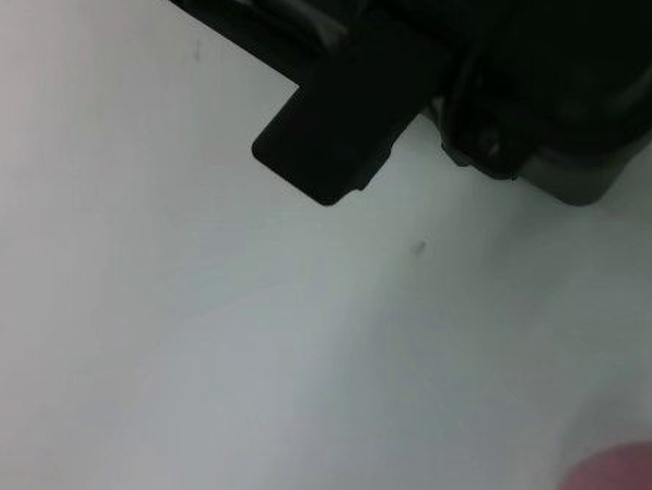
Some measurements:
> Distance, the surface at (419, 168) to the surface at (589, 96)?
4.8 inches
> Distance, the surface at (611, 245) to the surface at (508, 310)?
1.6 inches
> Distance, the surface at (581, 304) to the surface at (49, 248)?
8.0 inches
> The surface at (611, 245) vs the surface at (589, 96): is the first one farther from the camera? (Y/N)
Y
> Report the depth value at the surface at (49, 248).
14.4 inches
